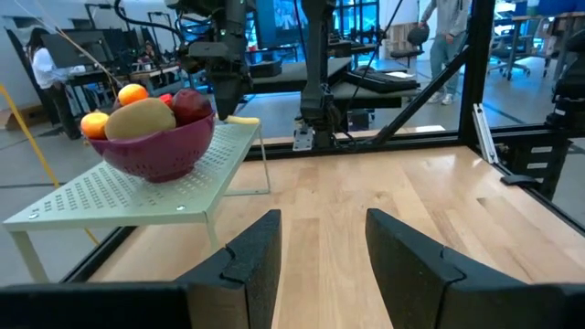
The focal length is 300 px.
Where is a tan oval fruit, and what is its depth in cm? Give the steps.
Pixel: (144, 118)
Edges: (134, 102), (142, 136)
Size in the image = √((142 - 134)² + (136 - 102)²) = 35 px
Actual size ≈ 3.7 cm
Distance from the camera = focal length × actual size / size in the image = 300 × 3.7 / 35 = 31.7 cm
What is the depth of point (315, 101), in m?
0.73
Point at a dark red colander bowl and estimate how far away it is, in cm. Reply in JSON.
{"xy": [157, 156], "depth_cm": 31.7}
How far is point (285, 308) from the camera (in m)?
0.36
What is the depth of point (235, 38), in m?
0.48
